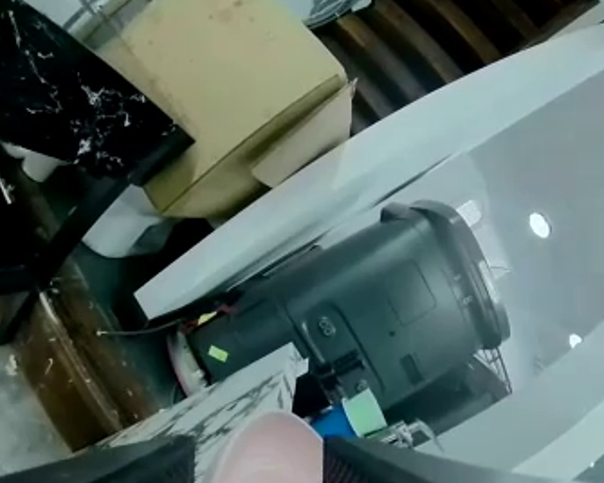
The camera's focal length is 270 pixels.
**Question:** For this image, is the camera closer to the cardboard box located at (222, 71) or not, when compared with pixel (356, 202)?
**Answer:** yep

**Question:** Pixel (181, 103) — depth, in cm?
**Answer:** approximately 52.9 centimeters

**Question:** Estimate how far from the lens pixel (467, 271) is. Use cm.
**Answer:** approximately 74.4 centimeters

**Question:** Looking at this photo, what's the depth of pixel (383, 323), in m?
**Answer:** approximately 0.757 meters

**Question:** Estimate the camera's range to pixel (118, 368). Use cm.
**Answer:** approximately 58.6 centimeters

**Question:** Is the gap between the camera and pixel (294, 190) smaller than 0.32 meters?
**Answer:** nope

